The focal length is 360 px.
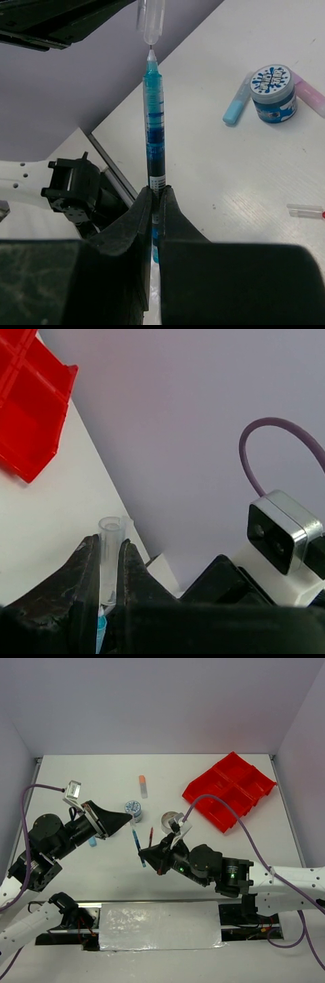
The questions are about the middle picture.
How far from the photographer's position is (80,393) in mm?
878

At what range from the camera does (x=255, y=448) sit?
76.2 centimetres

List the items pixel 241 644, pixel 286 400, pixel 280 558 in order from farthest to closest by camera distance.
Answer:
1. pixel 286 400
2. pixel 280 558
3. pixel 241 644

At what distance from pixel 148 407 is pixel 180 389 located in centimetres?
8.5

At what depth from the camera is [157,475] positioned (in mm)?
848

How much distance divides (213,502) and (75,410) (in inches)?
15.02

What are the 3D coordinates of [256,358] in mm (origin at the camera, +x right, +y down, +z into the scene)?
(181, -259, 730)

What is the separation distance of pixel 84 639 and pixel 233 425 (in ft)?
2.414

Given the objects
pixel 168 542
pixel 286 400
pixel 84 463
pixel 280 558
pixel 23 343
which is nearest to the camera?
pixel 280 558

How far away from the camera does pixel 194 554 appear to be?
854mm

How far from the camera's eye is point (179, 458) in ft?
2.697

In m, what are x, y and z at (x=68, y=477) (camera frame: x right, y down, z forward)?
(-0.189, -0.029, 0.708)

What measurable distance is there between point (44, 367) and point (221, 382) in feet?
1.244

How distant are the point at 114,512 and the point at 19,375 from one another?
1.125 feet

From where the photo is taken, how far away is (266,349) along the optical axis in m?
0.722

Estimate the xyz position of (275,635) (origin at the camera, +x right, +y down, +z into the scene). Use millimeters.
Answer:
(10, 13, 33)

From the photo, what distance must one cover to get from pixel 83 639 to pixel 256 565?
19.9 centimetres

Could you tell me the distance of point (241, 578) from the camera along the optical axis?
24.0cm

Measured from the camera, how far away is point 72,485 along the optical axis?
0.711 meters

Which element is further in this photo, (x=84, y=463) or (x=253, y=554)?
(x=84, y=463)

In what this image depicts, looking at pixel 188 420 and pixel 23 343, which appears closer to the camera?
pixel 23 343

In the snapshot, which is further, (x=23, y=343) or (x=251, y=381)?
(x=251, y=381)

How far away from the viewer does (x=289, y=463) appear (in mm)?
744
